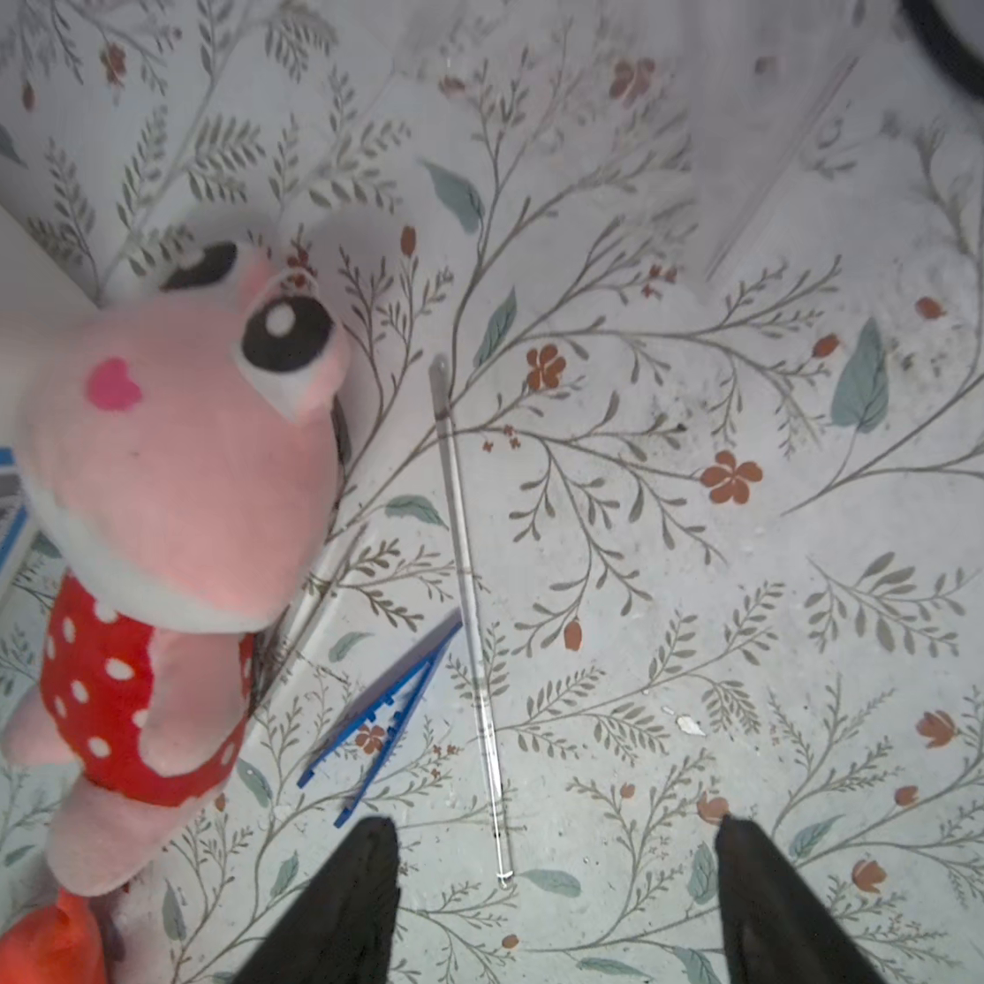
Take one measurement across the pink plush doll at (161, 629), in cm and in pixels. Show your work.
True span ≈ 20.2 cm
Edges: (139, 869), (196, 255)
Apparent span = sqrt((196 - 139)^2 + (869 - 255)^2) = 617 px
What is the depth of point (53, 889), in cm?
31.7
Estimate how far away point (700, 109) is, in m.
0.19
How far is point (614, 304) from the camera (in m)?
0.21
